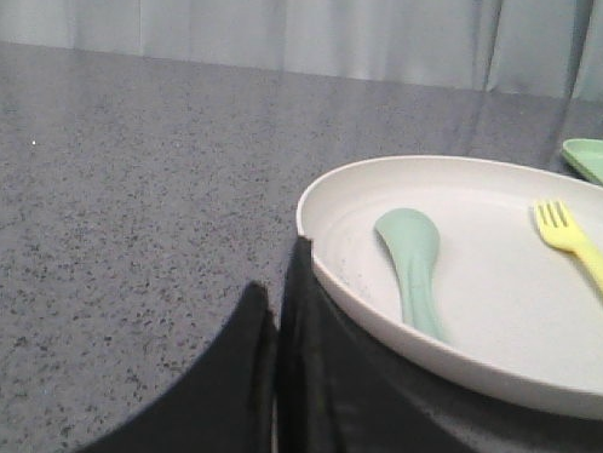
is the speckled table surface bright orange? no, it's dark grey
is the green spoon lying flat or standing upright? lying flat
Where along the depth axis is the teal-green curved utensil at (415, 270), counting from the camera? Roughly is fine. The camera is 0.30 metres from the teal-green curved utensil at (415, 270).
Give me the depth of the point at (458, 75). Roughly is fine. Its depth is about 0.75 metres.
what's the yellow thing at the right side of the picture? it's a yellow fork.
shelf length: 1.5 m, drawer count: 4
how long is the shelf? the shelf is 1.5 m long.
